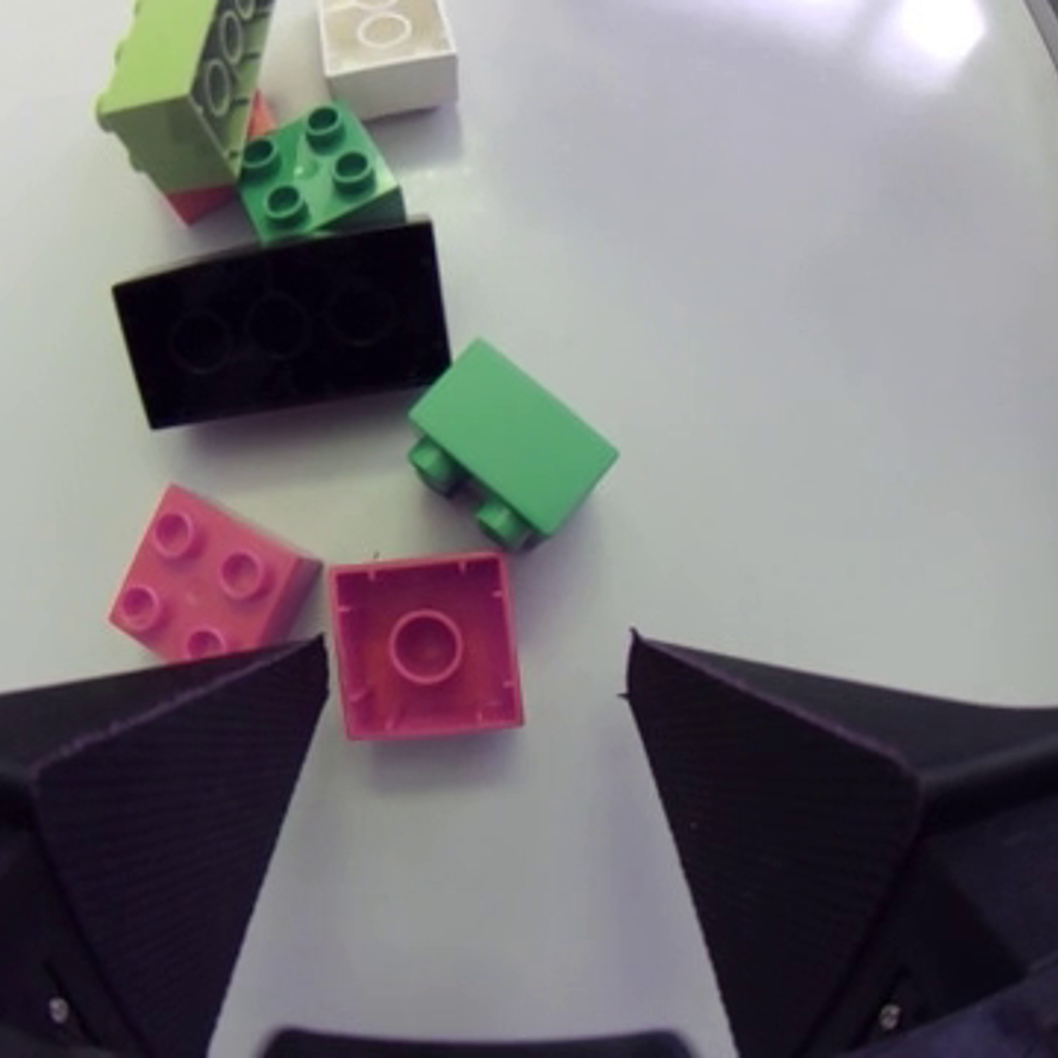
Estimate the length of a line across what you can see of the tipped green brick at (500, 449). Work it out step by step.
True size ≈ 3.1 cm
Edges: (429, 389), (573, 510)
Size in pixels = √((573 - 429)² + (510 - 389)²) = 188 px
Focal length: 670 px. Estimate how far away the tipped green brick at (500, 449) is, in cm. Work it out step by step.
Depth = focal length · true size / size in pixels = 670 · 3.1 / 188 = 11.0 cm
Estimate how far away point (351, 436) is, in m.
0.142
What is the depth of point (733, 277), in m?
0.147
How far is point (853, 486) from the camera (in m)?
0.139
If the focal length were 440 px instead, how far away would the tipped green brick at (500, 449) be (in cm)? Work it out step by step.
Depth = focal length · true size / size in pixels = 440 · 3.1 / 188 = 7.3 cm
